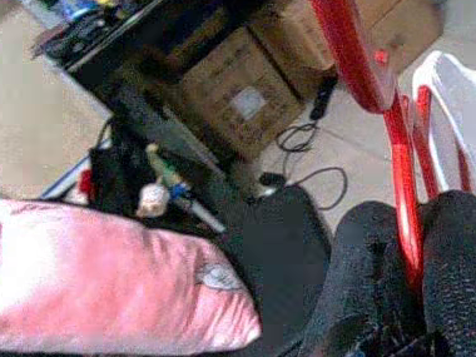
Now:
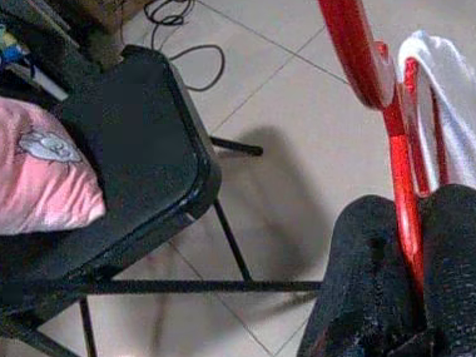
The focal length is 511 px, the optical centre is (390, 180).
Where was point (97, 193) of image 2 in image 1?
[253, 316]
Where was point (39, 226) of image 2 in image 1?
[209, 347]
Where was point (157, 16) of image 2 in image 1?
[287, 145]
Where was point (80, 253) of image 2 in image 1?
out of view
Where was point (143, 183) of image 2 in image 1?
[293, 306]
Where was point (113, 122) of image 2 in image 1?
[264, 249]
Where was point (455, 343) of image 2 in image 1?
on the gripper
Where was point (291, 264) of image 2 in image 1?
out of view
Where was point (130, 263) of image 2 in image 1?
out of view
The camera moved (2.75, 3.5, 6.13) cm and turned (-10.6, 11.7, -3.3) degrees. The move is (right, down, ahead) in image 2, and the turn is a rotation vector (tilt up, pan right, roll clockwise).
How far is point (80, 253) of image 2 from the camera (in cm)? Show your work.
Same point in image 1: out of view, so can't triangulate
Depth by eye: about 70.5 cm
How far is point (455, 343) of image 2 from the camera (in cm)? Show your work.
Same point in image 1: it moves with the camera, so can't triangulate
Depth by eye: about 5.9 cm
